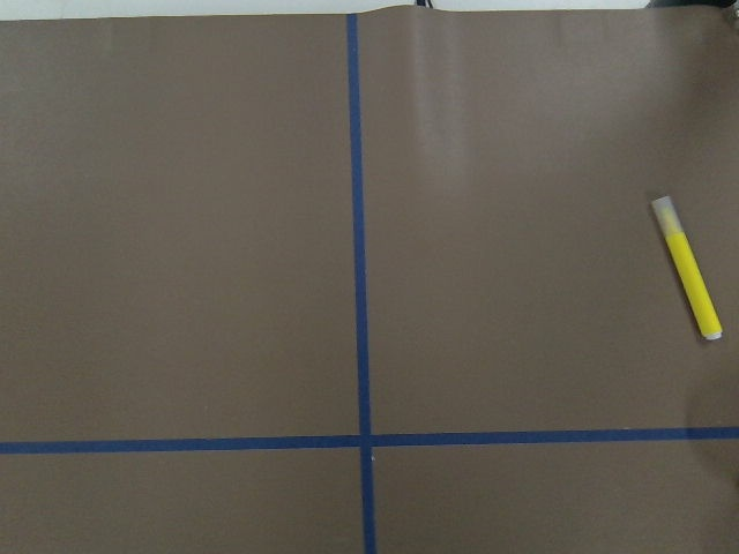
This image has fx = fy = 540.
[request] How much distance separates the camera from the spot at pixel <609, 394>? Reply in plain English.
[reply] Close to 46.7 centimetres.
[request] Is the camera more than 30 centimetres away from the spot at pixel <468, 197>?
[reply] Yes.
[request] The spot at pixel <403, 223> is how far from the camera? Reply in plain English.
[reply] Estimated at 48.5 centimetres.
[request] Tell me if the spot at pixel <86, 232> is beyond 100 centimetres from the camera.
[reply] No.
[request] How far into the scene is the spot at pixel <655, 27>, counting from the camera? Reply in plain English.
[reply] About 51.2 centimetres.
[request] Where along the depth axis is the spot at pixel <219, 83>, counting from the camera? Reply in plain English.
[reply] The camera is 50.3 centimetres from the spot at pixel <219, 83>.
